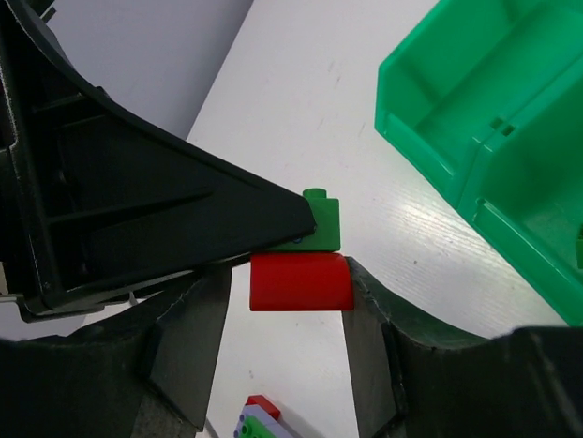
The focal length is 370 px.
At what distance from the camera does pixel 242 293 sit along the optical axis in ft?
1.483

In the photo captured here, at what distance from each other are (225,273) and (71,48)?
600 mm

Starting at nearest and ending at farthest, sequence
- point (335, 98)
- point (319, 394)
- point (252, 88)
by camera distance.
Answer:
point (319, 394)
point (335, 98)
point (252, 88)

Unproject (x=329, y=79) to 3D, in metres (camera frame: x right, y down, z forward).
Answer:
(0.047, -0.172, 0.452)

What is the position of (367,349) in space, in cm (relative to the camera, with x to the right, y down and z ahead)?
(1.8, 3.0, 8.5)

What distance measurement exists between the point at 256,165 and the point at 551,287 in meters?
0.370

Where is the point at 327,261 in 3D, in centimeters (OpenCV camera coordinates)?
(1.2, 1.4, 12.4)

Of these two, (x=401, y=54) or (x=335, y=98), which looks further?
(x=335, y=98)

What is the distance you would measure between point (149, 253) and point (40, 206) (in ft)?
0.103

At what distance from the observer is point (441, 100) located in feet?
1.096

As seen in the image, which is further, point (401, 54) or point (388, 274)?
point (388, 274)

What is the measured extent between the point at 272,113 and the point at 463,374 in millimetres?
500

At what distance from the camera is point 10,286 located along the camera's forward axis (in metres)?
0.096

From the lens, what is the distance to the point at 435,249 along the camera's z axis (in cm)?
30.6

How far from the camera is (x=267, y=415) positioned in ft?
1.126

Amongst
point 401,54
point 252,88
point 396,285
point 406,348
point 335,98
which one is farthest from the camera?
point 252,88

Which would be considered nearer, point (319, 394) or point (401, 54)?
point (401, 54)

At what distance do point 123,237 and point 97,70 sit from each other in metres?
0.603

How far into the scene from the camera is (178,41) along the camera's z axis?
653 mm

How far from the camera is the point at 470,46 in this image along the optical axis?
0.304 metres

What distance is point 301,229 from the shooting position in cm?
12.1

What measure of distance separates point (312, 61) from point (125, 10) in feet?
1.110

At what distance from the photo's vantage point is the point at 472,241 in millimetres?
287
